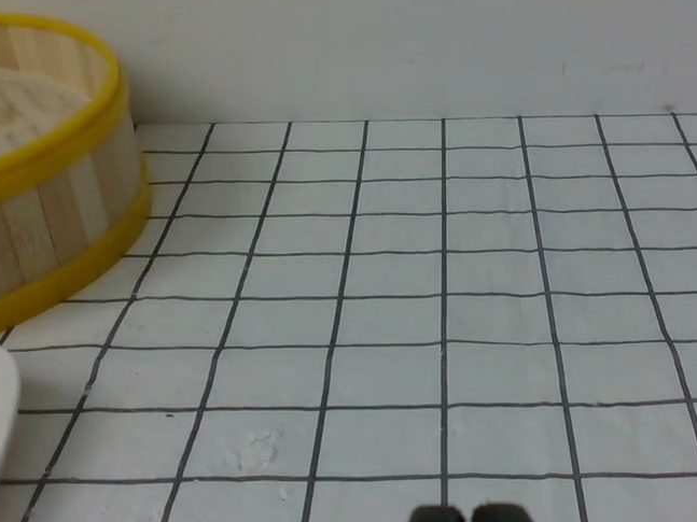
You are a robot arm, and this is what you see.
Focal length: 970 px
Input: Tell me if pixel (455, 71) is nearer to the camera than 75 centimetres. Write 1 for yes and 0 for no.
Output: 1
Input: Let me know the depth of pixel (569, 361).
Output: ~39.9 centimetres
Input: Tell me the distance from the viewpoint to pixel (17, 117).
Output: ~52.7 centimetres
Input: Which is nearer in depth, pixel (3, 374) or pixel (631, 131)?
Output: pixel (3, 374)
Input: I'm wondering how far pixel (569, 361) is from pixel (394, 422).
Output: ~8.2 centimetres
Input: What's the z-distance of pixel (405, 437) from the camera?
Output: ~36.4 centimetres
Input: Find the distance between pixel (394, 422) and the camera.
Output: ~37.2 centimetres
